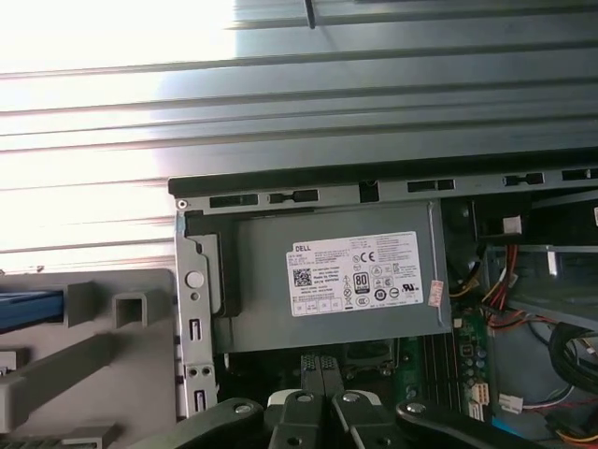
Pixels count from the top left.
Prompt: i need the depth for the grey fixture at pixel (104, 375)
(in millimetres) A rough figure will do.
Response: About 359 millimetres.

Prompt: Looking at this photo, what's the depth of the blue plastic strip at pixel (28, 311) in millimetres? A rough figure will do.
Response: About 283 millimetres.

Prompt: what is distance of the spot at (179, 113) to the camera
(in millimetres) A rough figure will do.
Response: About 378 millimetres.

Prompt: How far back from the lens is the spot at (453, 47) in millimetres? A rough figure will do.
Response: About 388 millimetres.

